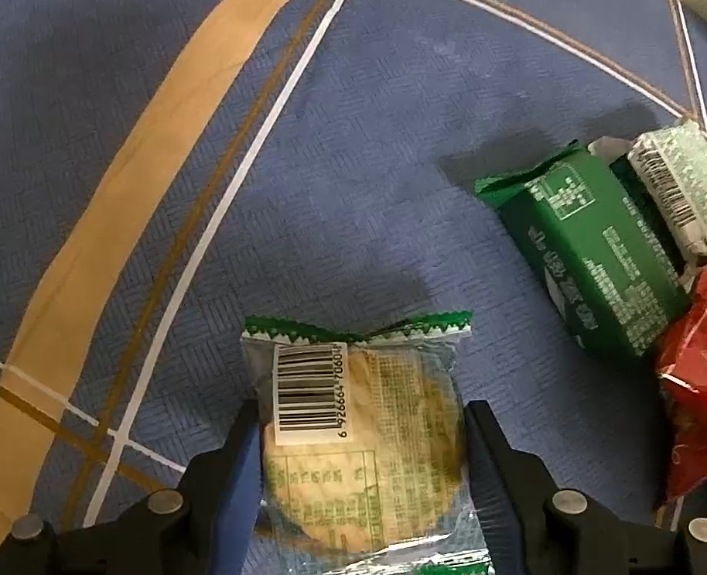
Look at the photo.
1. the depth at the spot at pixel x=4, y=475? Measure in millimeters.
About 108 mm from the camera.
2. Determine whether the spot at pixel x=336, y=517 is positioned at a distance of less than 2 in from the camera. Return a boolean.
False
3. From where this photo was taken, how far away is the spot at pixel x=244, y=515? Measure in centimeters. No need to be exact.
The camera is 8 cm from the spot at pixel x=244, y=515.
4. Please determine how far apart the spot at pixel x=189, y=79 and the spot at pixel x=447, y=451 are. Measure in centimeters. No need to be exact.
Roughly 15 cm.
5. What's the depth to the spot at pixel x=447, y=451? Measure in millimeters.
That's 102 mm.
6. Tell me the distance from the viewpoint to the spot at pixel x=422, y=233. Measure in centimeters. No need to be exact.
Maybe 15 cm.
